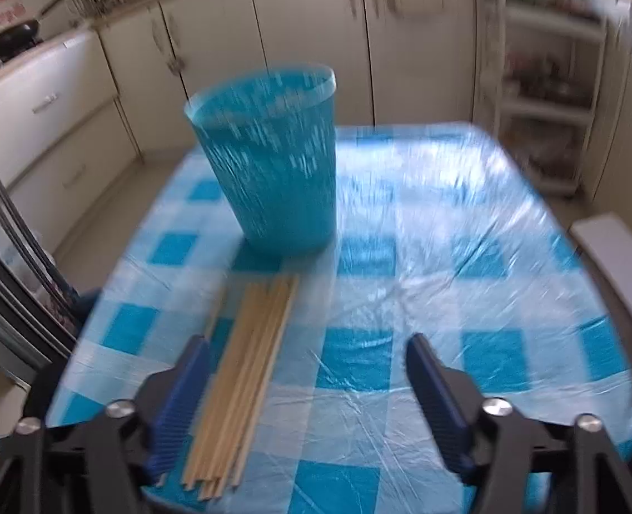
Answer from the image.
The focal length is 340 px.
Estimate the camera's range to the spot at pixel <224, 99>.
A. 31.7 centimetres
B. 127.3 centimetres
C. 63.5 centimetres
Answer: A
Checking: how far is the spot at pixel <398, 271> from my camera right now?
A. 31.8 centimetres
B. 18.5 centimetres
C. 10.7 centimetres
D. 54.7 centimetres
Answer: A
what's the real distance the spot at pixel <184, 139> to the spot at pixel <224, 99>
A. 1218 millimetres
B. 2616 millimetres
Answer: A
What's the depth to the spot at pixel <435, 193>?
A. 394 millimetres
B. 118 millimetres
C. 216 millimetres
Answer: A
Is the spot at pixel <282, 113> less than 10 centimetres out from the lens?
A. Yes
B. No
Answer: B
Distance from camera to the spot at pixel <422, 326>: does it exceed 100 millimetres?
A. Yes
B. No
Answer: A
